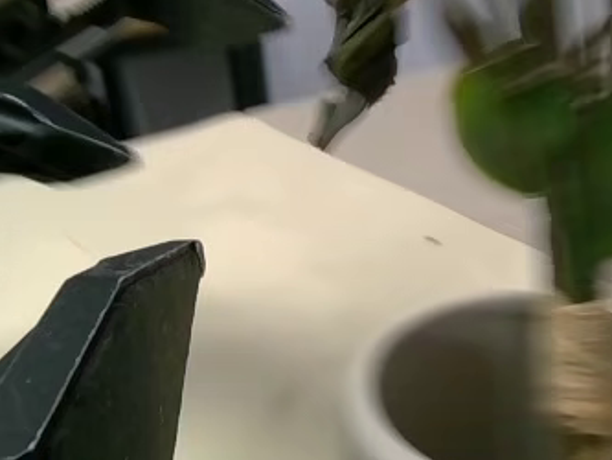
The estimated depth of pixel (17, 96) from the camera is 17 cm.
Pixel (78, 159) sits 17 cm from the camera.
The photo places pixel (98, 374) at a depth of 7 cm.
